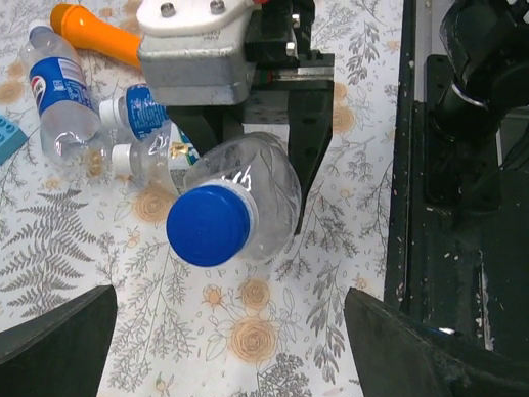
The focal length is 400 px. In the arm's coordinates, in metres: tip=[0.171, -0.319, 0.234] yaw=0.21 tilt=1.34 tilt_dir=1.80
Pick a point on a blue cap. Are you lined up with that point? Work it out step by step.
Blue cap: at (209, 220)
Going straight down, the gripper lands at: (250, 381)
Gap right in the image ≈ -0.005 m
Gap up in the image ≈ 0.023 m
Image right, in the arm's axes = (cos(yaw), sin(yaw)) = (cos(0.21), sin(0.21)) = (0.978, 0.208)
Image up, in the arm's axes = (-sin(yaw), cos(yaw)) = (-0.208, 0.978)
Move = gap right × image right + gap up × image up = -0.005 × (0.978, 0.208) + 0.023 × (-0.208, 0.978) = (-0.010, 0.021) m
Goal = tip + move = (0.171, -0.319) + (-0.010, 0.021) = (0.161, -0.298) m
Distance to move = √((-0.010)² + 0.021²) = 0.023 m
Lined up (within 0.02 m)? 0.023 ≥ 0.02, so no
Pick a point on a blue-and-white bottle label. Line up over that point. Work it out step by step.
Blue-and-white bottle label: at (56, 79)
Going straight down, the gripper lands at: (250, 381)
Gap right in the image ≈ -0.197 m
Gap up in the image ≈ 0.295 m
Image right, in the arm's axes = (cos(yaw), sin(yaw)) = (cos(0.21), sin(0.21)) = (0.978, 0.208)
Image up, in the arm's axes = (-sin(yaw), cos(yaw)) = (-0.208, 0.978)
Move = gap right × image right + gap up × image up = -0.197 × (0.978, 0.208) + 0.295 × (-0.208, 0.978) = (-0.254, 0.248) m
Goal = tip + move = (0.171, -0.319) + (-0.254, 0.248) = (-0.083, -0.071) m
Distance to move = √((-0.254)² + 0.248²) = 0.355 m
Already lined up (within 0.02 m)? 0.355 ≥ 0.02, so no
